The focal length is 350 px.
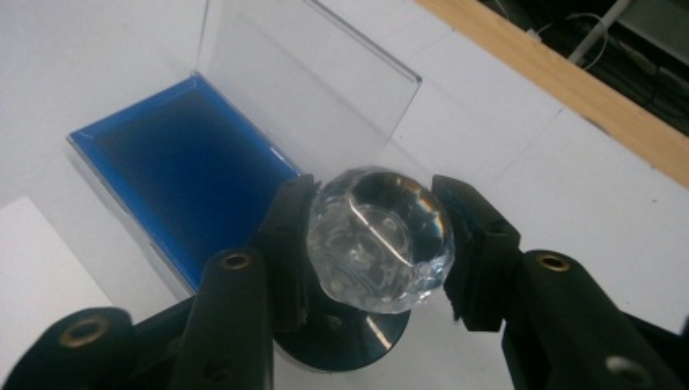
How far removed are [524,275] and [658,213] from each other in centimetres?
26.5

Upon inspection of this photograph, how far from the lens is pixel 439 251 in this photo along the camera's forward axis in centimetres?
8.5

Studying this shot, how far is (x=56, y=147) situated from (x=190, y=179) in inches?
3.57

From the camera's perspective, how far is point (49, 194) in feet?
0.638

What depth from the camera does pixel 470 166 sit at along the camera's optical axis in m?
0.248

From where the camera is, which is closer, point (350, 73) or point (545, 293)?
point (545, 293)

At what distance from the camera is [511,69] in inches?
12.28

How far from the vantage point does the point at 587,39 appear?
1.340 m

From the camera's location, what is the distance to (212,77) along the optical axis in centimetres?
25.5

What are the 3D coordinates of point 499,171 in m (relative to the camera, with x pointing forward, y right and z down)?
(0.250, 0.110, -0.017)

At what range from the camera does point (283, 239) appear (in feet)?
0.251

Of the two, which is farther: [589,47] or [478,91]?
[589,47]

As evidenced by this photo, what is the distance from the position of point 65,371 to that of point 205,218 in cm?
14.0

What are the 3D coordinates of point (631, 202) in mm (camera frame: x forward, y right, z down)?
(254, 208, 5)

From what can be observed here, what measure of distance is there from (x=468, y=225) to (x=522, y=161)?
205mm

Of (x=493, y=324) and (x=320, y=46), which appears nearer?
(x=493, y=324)

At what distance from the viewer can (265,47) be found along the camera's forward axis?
0.691ft

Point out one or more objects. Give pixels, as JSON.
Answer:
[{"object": "clear-knobbed stamp", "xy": [377, 239]}]
